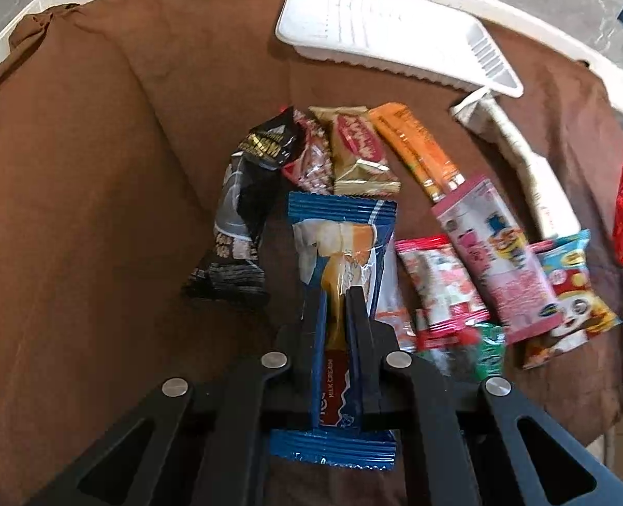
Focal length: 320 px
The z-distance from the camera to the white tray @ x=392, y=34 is 31.8 cm.
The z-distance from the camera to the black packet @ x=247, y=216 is 17.2 cm.
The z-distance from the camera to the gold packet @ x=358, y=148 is 21.3 cm.
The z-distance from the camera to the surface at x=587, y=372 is 18.2 cm.
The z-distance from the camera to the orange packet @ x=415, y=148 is 23.8 cm.
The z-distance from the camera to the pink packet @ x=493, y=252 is 19.2 cm.
